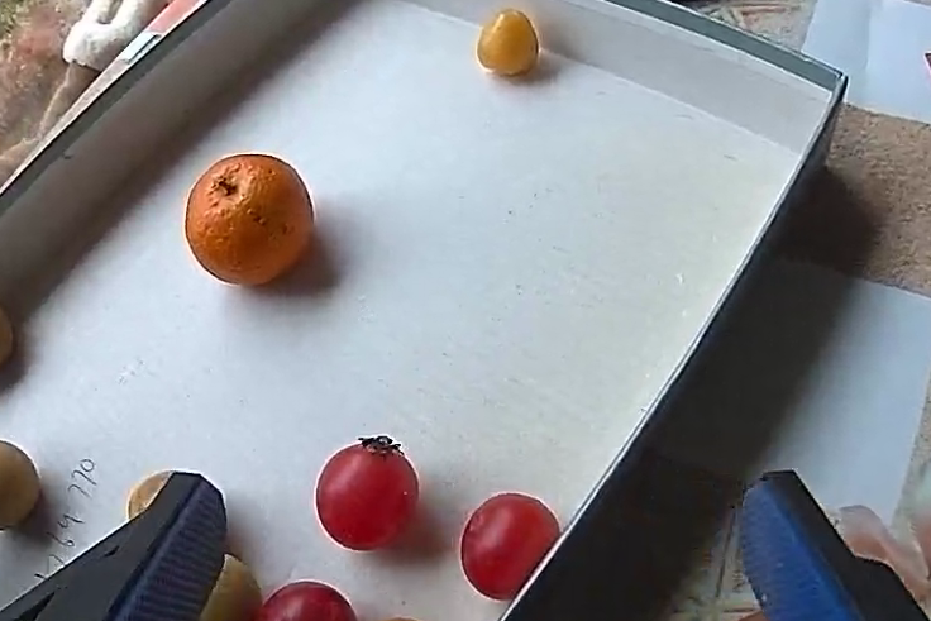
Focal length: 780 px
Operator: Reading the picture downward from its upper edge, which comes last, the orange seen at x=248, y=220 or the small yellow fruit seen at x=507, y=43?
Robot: The orange
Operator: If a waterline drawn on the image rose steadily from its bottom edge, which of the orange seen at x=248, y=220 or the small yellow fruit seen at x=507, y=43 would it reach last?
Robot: The small yellow fruit
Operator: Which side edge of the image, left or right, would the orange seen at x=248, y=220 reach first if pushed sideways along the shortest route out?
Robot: Left
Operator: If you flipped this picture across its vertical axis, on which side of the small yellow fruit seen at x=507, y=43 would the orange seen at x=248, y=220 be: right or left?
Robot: Right
